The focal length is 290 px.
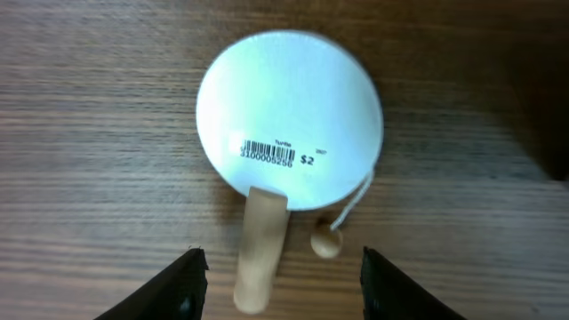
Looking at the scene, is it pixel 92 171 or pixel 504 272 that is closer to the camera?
pixel 92 171

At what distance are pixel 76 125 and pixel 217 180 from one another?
0.047m

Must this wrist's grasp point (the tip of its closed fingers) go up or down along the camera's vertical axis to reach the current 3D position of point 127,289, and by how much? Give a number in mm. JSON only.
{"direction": "down", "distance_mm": 23}

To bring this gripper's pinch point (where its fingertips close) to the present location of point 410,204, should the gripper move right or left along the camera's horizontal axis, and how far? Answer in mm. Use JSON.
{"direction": "right", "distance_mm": 48}

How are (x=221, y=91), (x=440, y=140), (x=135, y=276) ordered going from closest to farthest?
1. (x=221, y=91)
2. (x=440, y=140)
3. (x=135, y=276)

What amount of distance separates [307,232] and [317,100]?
0.059 metres

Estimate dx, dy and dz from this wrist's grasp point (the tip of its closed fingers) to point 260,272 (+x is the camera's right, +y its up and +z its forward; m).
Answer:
(-0.008, -0.006, 0.008)

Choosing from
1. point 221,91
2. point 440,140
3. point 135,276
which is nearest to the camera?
point 221,91

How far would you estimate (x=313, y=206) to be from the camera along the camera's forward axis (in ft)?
0.284

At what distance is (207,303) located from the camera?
0.132 m

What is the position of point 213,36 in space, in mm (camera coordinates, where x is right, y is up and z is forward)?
(-20, 35, 79)

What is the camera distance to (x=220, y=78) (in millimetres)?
72

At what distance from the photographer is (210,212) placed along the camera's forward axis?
108 millimetres

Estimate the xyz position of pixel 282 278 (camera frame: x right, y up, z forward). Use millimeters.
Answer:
(-1, -51, 125)

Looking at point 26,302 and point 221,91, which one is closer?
point 221,91

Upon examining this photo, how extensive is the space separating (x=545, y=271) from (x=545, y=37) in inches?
4.11

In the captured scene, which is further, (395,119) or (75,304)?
(75,304)

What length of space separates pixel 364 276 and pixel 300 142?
5.0 cm

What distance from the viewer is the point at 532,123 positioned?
93 mm

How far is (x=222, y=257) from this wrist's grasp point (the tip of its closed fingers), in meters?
0.034

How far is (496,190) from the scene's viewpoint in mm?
106

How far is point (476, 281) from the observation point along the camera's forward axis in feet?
0.422

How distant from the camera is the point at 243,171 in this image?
0.084 metres

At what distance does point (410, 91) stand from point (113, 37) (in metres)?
0.087

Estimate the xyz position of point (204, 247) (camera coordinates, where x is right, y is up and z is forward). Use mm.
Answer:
(-33, -35, 116)

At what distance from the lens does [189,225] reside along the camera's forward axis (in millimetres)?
110
